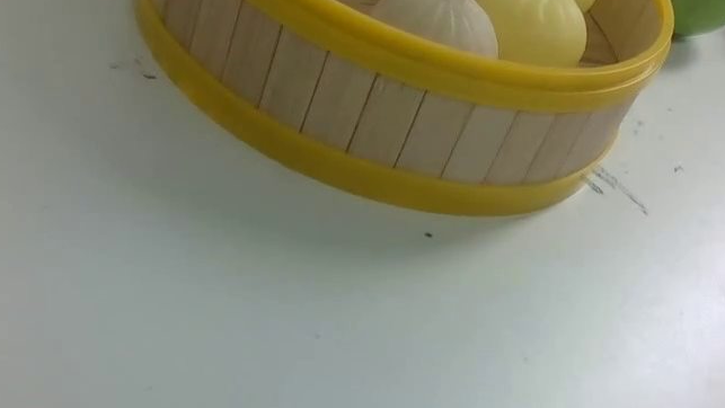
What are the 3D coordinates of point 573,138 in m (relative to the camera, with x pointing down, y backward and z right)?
(-0.025, -0.392, 0.081)

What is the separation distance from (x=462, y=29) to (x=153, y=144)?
0.12 meters

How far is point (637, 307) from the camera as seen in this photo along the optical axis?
392 millimetres

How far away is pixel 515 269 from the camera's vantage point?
38.4 centimetres

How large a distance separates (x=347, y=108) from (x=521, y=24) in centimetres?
9.4

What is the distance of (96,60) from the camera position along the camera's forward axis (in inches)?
15.43

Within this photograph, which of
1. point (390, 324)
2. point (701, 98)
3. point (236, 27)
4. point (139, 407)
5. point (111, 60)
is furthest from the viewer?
point (701, 98)

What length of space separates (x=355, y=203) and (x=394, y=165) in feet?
0.07

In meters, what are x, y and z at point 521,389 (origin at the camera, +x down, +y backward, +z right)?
(0.062, -0.336, 0.053)

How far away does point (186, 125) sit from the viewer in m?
0.38

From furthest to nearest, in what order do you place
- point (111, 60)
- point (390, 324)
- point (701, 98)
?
point (701, 98) > point (111, 60) > point (390, 324)

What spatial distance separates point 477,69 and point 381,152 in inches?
1.92

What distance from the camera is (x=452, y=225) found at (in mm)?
392

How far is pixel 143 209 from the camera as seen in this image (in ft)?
1.12

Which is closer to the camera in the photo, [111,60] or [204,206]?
[204,206]

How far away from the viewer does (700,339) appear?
39.0 cm

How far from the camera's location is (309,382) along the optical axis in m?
0.31

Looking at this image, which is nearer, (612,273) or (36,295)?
(36,295)

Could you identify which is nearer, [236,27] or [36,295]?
[36,295]

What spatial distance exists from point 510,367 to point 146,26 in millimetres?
196

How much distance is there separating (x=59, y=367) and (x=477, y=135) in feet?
0.55

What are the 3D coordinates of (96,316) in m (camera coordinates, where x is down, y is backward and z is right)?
(0.033, -0.301, -0.078)

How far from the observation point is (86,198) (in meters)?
0.34
